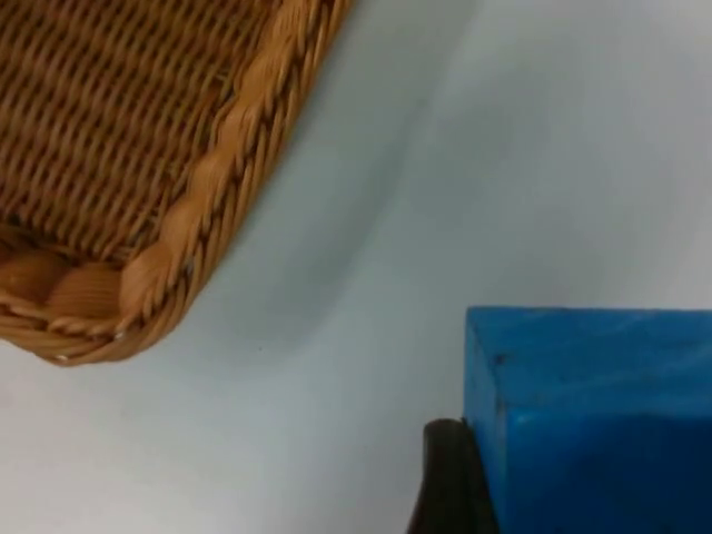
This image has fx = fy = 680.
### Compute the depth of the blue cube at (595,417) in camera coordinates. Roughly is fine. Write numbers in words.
eighty-two millimetres

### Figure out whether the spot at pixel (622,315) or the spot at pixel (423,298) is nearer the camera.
the spot at pixel (622,315)

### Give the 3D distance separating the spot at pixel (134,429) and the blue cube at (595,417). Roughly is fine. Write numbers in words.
two hundred forty-eight millimetres

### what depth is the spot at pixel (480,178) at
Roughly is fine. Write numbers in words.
three hundred twenty-seven millimetres

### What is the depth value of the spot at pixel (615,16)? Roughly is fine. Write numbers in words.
three hundred forty-six millimetres

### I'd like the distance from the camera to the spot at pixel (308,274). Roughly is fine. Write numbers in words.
three hundred ten millimetres

